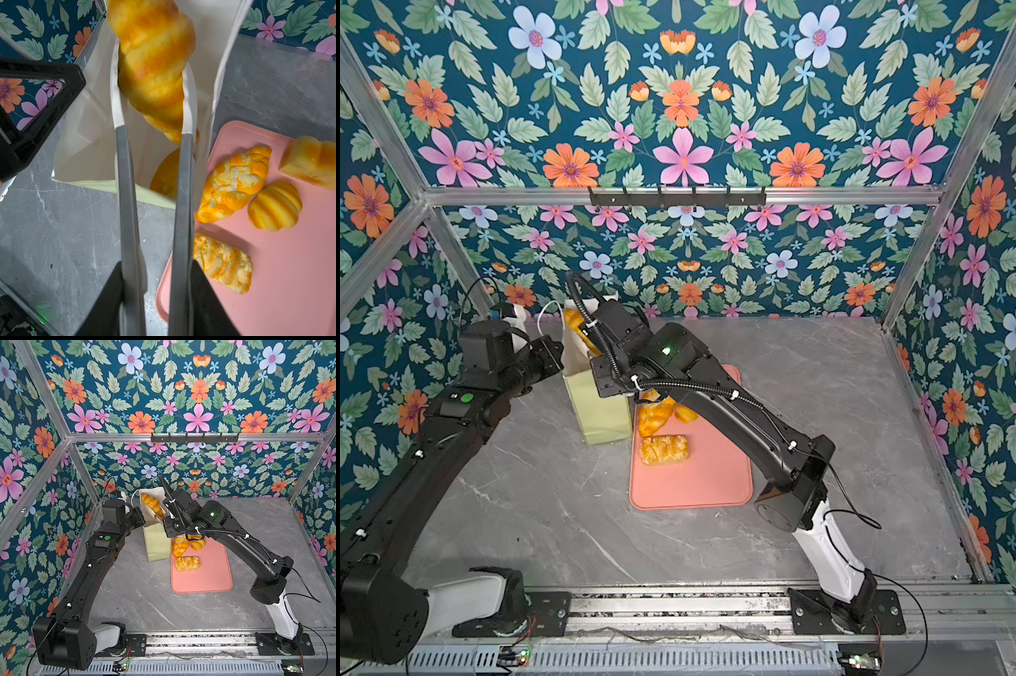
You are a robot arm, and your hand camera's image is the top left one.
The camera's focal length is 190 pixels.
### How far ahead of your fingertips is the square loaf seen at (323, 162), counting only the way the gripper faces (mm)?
192 mm.

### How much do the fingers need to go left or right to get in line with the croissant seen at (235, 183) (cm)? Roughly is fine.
Right 15 cm.

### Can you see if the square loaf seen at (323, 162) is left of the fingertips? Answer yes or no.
No.

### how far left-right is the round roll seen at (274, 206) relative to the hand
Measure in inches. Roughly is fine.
Right 8 in.

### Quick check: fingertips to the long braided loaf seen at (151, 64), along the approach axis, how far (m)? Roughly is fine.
0.08 m.

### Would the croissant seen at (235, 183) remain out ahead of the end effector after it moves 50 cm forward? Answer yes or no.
No.

